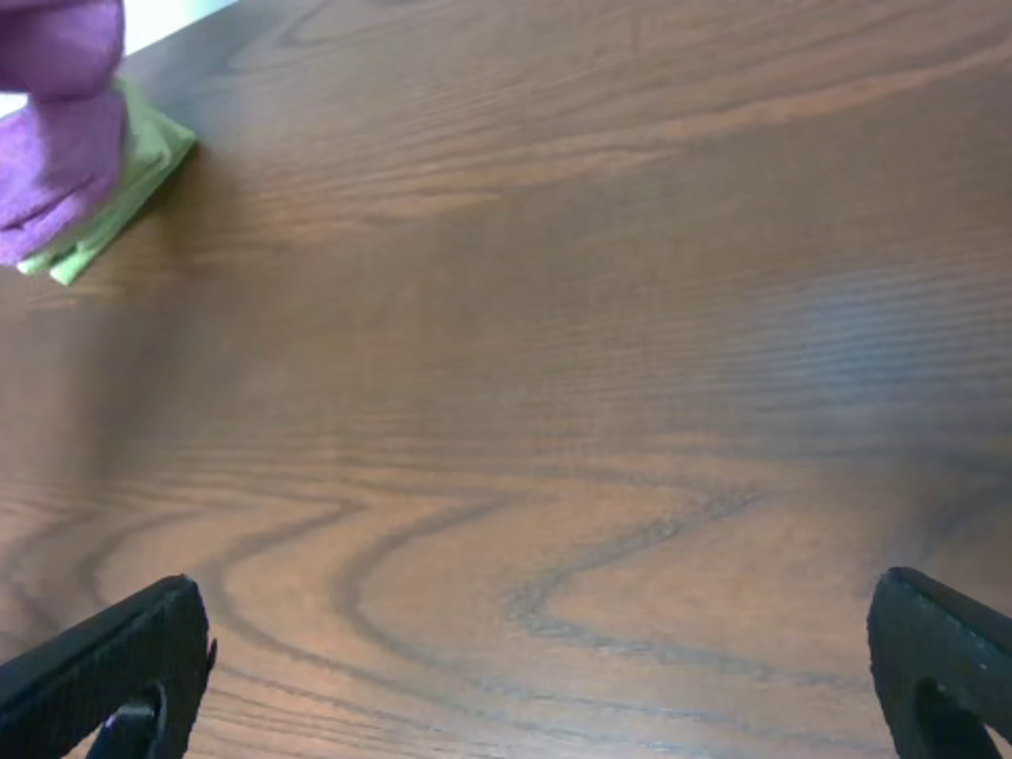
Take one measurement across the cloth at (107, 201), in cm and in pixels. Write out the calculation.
True size ≈ 16.6 cm
Edges: (63, 282), (158, 111)
Apparent size = √((158 - 63)² + (282 - 111)²) = 196 px
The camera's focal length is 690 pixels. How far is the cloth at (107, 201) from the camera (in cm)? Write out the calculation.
Distance from the camera = focal length · true size / apparent size = 690 · 16.6 / 196 = 58.4 cm
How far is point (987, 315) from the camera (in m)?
0.250
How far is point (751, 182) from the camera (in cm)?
32.0
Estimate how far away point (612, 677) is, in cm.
25.6
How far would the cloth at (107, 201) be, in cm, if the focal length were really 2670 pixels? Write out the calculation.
Distance from the camera = focal length · true size / apparent size = 2670 · 16.6 / 196 = 226.1 cm
